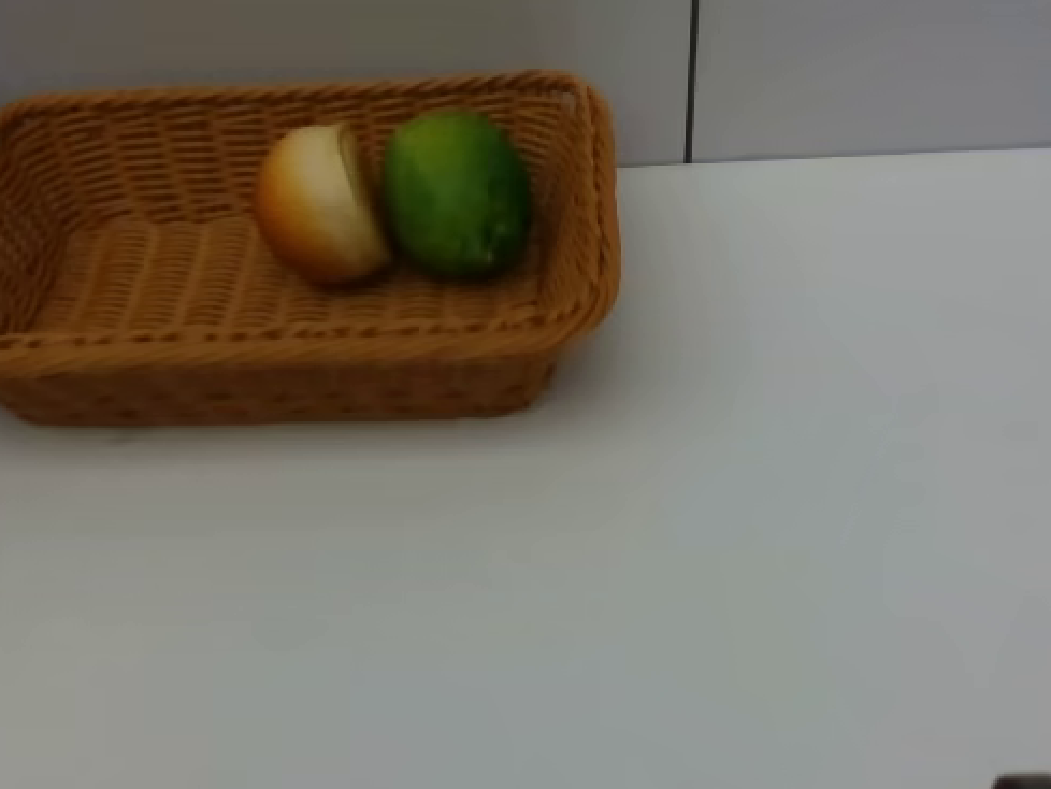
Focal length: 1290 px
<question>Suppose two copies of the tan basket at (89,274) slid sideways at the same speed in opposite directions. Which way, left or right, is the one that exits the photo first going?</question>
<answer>left</answer>
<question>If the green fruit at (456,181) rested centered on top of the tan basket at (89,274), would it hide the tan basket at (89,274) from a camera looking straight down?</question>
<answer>no</answer>
